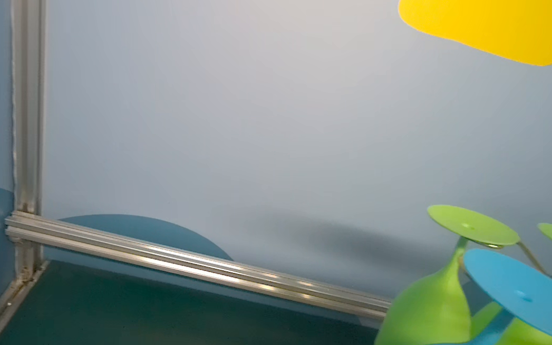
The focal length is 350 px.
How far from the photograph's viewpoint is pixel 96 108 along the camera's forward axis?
50.6cm

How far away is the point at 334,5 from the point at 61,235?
51.3cm

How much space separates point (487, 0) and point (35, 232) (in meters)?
0.712

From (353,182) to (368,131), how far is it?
0.080 meters

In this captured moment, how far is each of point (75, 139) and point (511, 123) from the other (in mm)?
664

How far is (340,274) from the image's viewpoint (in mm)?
675

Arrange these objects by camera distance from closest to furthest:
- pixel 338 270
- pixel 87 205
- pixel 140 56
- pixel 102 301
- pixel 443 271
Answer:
pixel 443 271 < pixel 140 56 < pixel 102 301 < pixel 87 205 < pixel 338 270

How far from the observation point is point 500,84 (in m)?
0.581

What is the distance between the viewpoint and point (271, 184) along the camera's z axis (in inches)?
23.20

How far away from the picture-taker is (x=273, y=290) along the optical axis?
0.604 meters

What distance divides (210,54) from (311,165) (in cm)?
22.5

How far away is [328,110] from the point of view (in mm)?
558

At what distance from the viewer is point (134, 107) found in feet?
1.685

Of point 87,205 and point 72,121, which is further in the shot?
point 87,205

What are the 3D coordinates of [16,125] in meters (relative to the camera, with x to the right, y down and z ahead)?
(-0.378, -0.064, 0.465)

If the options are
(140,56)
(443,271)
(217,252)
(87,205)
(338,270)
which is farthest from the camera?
(338,270)

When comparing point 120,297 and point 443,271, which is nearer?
point 443,271

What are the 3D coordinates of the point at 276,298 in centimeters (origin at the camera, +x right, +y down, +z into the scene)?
(-0.4, 21.9, 65.4)

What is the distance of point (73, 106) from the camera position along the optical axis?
49.9 cm

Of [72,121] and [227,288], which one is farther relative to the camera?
[227,288]

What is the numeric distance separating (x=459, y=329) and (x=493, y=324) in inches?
5.11

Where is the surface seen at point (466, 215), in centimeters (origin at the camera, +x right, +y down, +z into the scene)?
(18.1, 4.2, 38.5)

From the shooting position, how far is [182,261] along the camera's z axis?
0.572 metres
